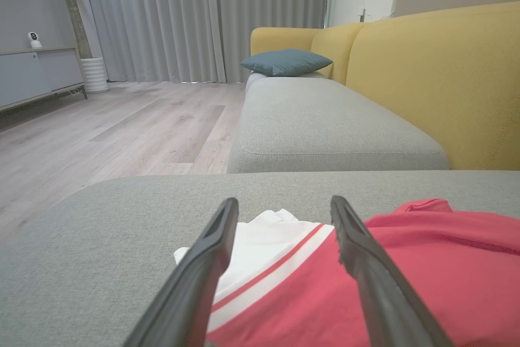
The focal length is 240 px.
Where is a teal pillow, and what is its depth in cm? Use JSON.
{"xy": [288, 61], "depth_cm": 149.6}
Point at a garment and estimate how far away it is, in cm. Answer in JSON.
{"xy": [496, 269], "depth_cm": 16.5}
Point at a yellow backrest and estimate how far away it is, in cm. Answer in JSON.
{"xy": [476, 70], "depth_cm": 55.0}
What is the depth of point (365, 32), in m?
1.213
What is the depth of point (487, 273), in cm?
16.2
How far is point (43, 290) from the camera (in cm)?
19.3
